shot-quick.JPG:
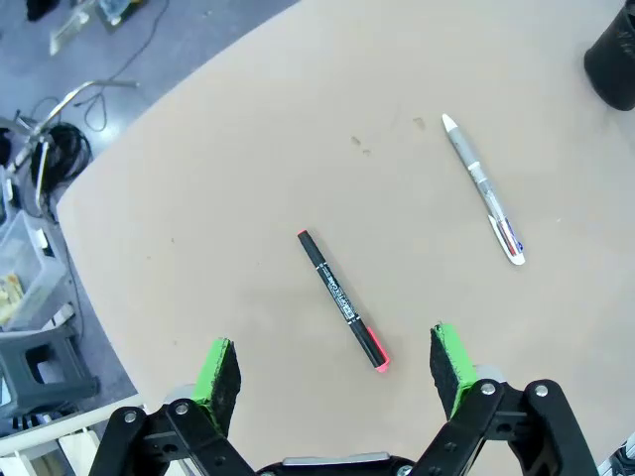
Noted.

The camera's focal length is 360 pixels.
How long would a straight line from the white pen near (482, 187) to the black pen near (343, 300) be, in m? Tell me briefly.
About 0.148 metres, straight-line.
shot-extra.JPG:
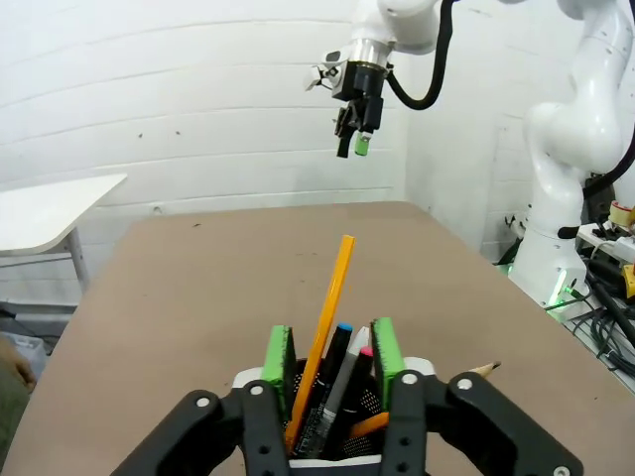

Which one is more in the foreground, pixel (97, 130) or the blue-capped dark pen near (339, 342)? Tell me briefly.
The nearer one is the blue-capped dark pen near (339, 342).
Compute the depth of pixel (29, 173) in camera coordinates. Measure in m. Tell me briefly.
Somewhere near 1.371 metres.
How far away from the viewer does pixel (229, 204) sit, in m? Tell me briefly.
Around 1.653 metres.
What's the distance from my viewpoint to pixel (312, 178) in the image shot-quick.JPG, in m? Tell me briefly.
That's 0.305 metres.
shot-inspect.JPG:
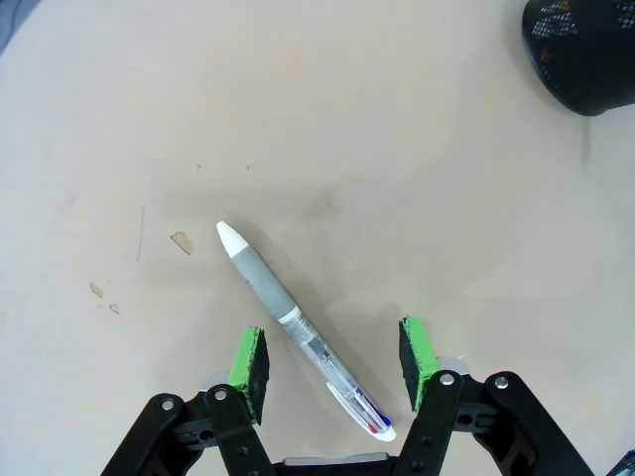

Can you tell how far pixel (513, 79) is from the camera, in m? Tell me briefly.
It's 0.155 metres away.
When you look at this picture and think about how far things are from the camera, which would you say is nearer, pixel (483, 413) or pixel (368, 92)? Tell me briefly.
Pixel (483, 413) is nearer.
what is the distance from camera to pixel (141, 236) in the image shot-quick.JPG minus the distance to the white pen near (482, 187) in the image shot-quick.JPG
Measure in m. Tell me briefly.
0.055 metres more distance.
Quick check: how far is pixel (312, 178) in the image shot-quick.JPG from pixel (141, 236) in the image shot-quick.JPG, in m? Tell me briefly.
Around 0.179 metres.
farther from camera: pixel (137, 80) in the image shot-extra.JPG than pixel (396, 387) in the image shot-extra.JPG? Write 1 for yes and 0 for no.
1
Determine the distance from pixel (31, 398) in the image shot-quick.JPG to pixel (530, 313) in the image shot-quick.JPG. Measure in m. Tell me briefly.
They're about 1.516 metres apart.
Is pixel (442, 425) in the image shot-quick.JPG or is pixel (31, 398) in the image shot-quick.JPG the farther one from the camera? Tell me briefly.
Pixel (31, 398) in the image shot-quick.JPG is further away.
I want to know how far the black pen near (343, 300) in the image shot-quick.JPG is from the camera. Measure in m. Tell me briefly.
I'd say 0.282 metres.
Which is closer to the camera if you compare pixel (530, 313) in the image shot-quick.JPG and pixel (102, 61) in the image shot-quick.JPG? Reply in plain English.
Pixel (530, 313) in the image shot-quick.JPG, by the look of it.
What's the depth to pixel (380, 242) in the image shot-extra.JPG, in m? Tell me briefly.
Maybe 0.571 metres.
